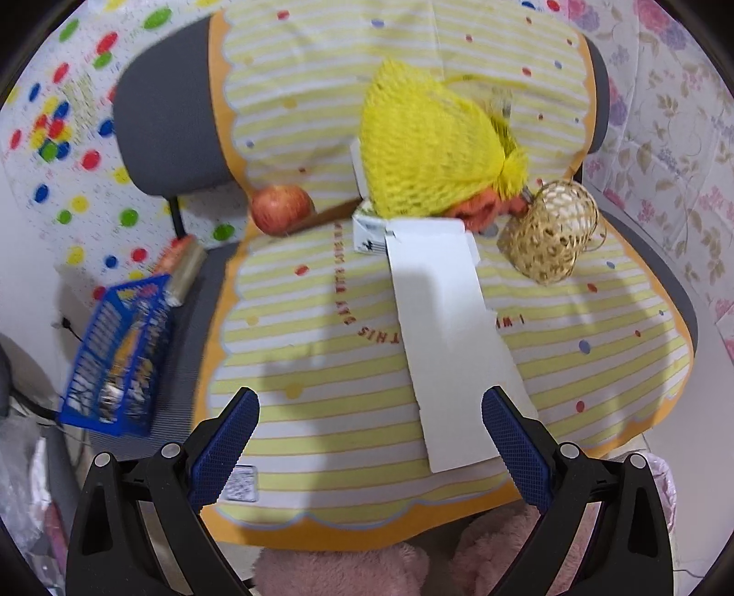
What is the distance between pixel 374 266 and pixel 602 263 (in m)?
0.307

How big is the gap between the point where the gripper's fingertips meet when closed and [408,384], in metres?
0.078

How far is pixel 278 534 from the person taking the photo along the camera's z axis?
0.146 meters

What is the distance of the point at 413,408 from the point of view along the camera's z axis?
0.189m

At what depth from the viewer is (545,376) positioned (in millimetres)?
193

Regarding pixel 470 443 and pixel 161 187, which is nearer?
pixel 470 443

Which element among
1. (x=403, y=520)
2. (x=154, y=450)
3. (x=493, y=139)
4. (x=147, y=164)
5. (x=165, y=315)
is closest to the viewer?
(x=403, y=520)

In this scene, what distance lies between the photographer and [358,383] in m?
0.207

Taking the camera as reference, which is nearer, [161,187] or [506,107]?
[506,107]

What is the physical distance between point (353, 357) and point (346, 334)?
24 mm

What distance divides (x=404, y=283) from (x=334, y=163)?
0.212 meters

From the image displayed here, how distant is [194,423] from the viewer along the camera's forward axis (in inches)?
7.65

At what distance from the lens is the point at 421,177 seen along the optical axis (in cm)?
24.5

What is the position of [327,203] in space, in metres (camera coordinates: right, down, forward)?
(-0.060, -0.156, 0.383)

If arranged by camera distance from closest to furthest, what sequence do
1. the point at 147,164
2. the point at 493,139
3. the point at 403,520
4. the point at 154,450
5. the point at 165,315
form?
the point at 403,520 < the point at 154,450 < the point at 493,139 < the point at 165,315 < the point at 147,164

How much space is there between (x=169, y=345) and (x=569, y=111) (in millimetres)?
650

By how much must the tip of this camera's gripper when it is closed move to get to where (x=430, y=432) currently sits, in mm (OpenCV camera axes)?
(41, 47, 46)

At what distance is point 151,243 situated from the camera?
0.476 meters

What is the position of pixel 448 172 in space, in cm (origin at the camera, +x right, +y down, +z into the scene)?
(7.6, -13.4, 24.0)

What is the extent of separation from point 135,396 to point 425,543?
261 mm

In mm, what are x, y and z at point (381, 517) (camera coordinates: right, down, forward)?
(8, 138, 153)

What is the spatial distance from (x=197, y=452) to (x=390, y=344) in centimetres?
17.1

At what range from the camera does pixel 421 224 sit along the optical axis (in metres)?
0.248

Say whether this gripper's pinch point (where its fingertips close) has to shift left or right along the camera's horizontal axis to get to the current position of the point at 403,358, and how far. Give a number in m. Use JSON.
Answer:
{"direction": "right", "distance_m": 0.026}

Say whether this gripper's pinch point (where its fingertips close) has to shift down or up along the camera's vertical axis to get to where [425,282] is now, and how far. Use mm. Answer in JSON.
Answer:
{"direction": "up", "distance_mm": 60}

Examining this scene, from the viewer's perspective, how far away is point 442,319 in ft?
0.736

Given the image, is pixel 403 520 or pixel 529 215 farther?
pixel 529 215
